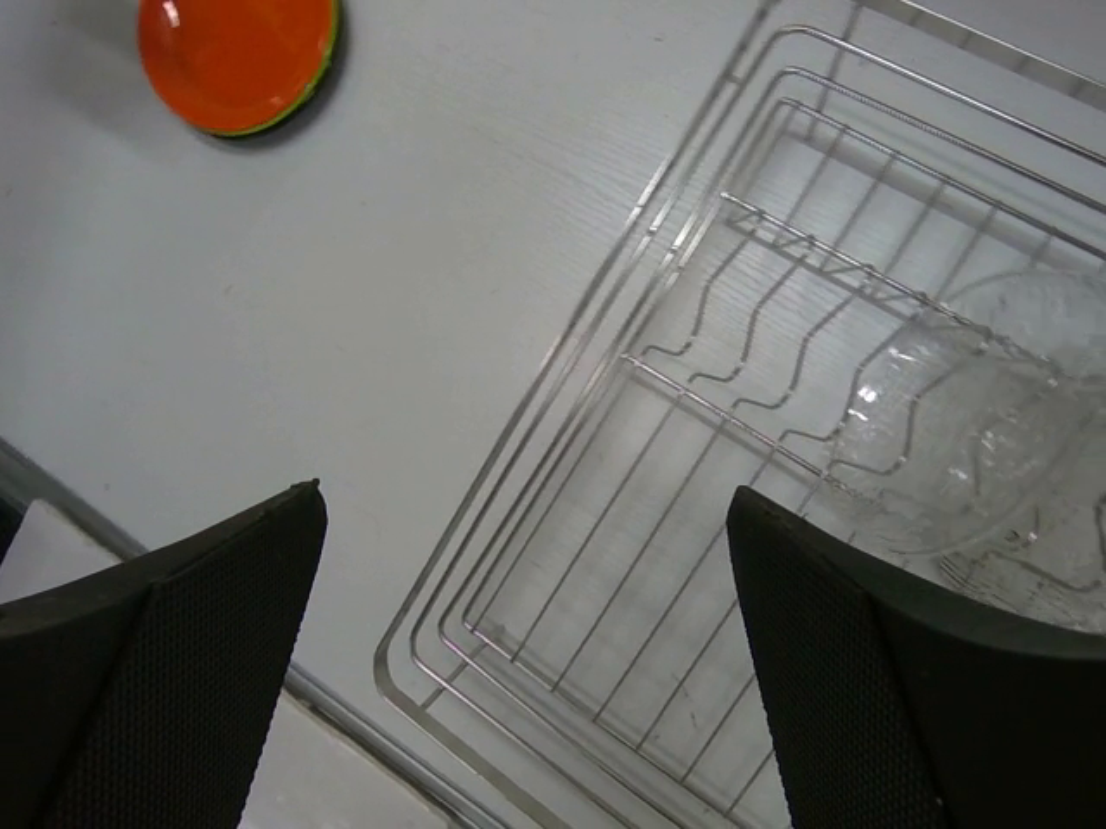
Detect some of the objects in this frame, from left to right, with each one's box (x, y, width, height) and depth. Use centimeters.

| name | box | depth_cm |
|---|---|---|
| orange bowl | [138, 0, 202, 136] | 48.1 |
| metal dish rack | [375, 0, 731, 829] | 43.0 |
| clear glass bowl | [828, 273, 278, 285] | 32.3 |

